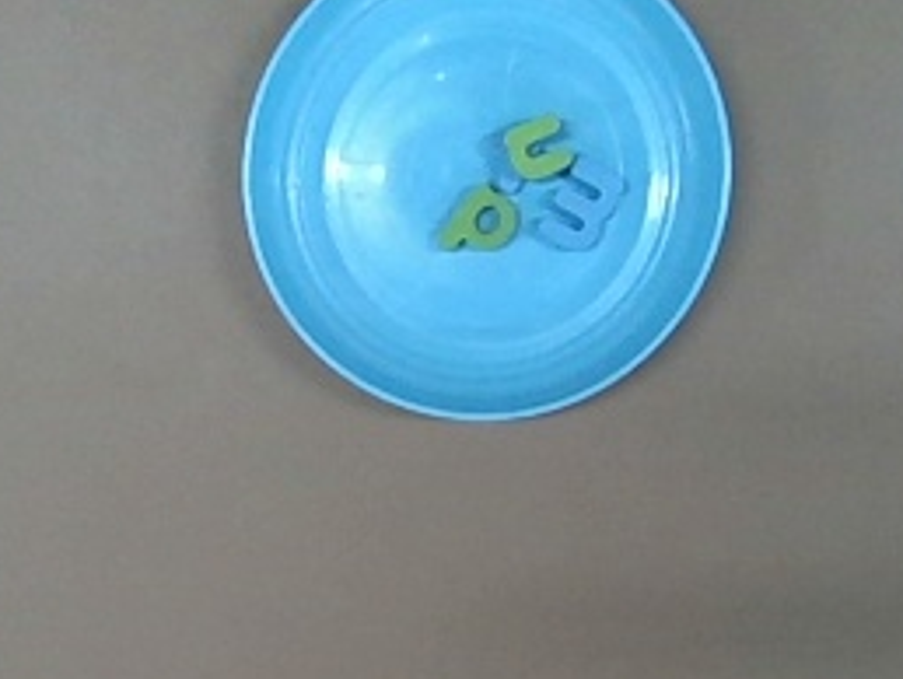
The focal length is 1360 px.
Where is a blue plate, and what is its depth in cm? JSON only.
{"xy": [491, 117], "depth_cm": 56.8}
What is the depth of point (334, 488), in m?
0.609
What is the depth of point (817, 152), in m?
0.572
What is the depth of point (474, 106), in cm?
56.8
